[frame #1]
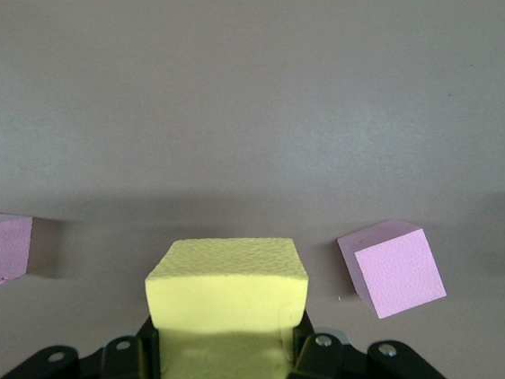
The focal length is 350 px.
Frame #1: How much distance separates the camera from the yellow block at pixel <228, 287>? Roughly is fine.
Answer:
12 centimetres
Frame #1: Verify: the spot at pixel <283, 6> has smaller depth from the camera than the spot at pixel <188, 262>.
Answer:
No
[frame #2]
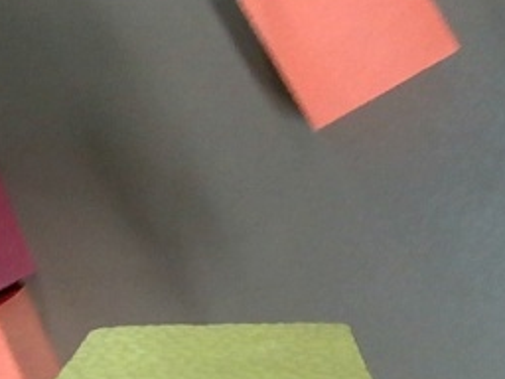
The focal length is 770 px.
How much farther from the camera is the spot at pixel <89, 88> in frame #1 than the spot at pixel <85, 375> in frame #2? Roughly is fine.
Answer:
21 centimetres
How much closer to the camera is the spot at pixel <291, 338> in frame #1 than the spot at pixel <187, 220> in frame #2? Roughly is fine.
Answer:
23 centimetres
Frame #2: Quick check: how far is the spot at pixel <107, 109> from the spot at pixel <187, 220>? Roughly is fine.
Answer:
6 centimetres
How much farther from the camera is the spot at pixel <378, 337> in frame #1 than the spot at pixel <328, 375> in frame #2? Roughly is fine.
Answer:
21 centimetres
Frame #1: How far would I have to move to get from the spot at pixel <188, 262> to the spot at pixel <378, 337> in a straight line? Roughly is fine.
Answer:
29 centimetres
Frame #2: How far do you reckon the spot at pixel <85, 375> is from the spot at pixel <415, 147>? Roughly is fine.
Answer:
24 centimetres
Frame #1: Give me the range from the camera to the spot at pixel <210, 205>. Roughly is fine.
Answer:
35 centimetres
